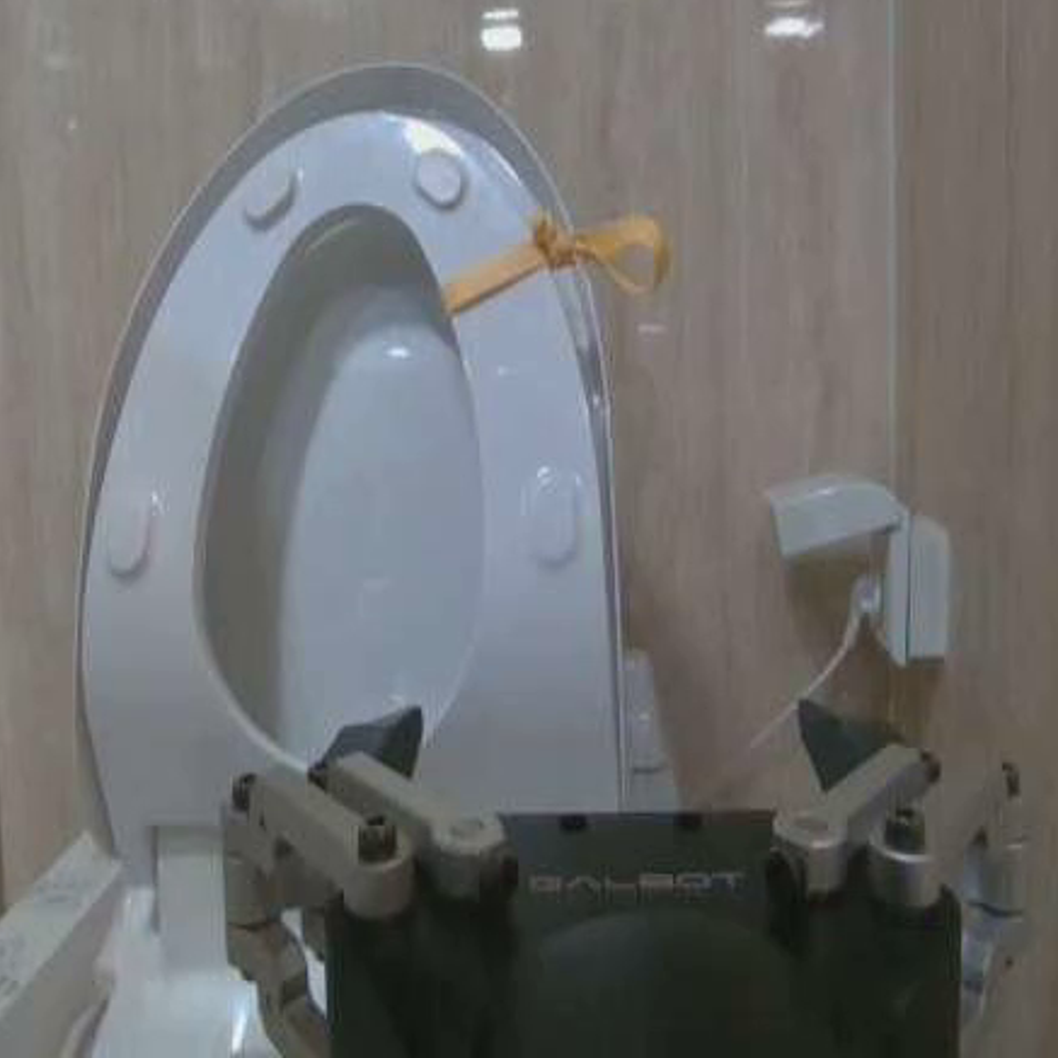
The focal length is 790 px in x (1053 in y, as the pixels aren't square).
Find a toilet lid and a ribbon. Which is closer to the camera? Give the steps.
Toilet lid: at (352, 524), depth: about 60.5 cm
Ribbon: at (558, 248), depth: about 54.2 cm
Comparison: 54.2 < 60.5
Closer to the camera: ribbon
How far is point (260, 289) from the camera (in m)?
0.567
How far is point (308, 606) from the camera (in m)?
0.599
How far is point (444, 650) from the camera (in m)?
0.590
